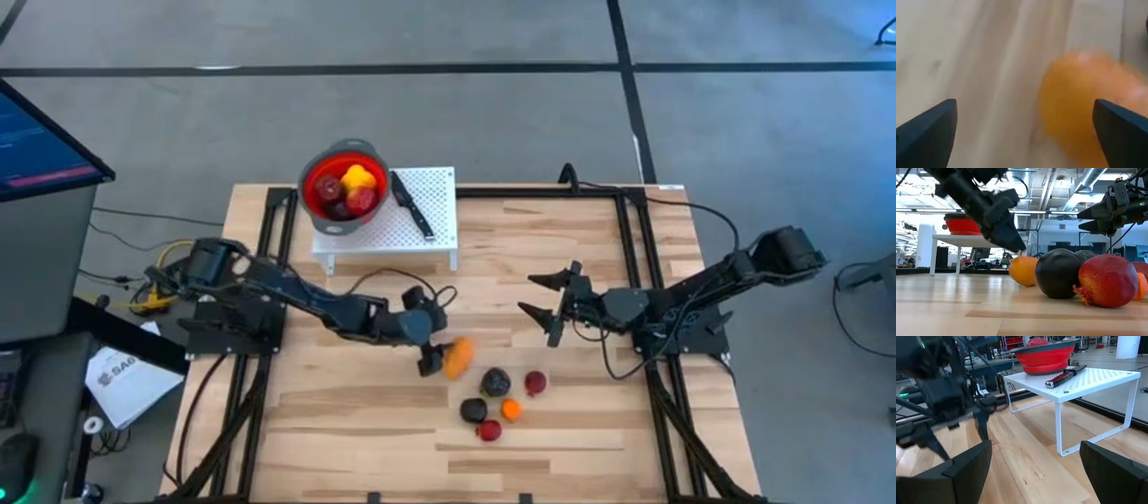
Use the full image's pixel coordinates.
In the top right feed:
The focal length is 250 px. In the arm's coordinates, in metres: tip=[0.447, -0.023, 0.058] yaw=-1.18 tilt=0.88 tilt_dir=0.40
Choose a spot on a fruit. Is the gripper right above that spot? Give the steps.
Fruit: pixel (1072, 100)
Going straight down, the gripper lands at: (1024, 145)
Gap right in the image ≈ 0.028 m
Gap up in the image ≈ 0.018 m
Image right, in the arm's axes = (cos(yaw), sin(yaw)) = (cos(-1.18), sin(-1.18)) = (0.381, -0.925)
Image up, in the arm's axes = (-sin(yaw), cos(yaw)) = (0.925, 0.381)
Move = gap right * image right + gap up * image up = 0.028 * (0.381, -0.925) + 0.018 * (0.925, 0.381) = (0.027, -0.019) m
New position = tip + move = (0.447, -0.023) + (0.027, -0.019) = (0.474, -0.042) m
Length of the move = sqrt(0.027^2 + (-0.019)^2) = 0.033 m
Lined up (within 0.02 m)? 0.033 >= 0.02, so no
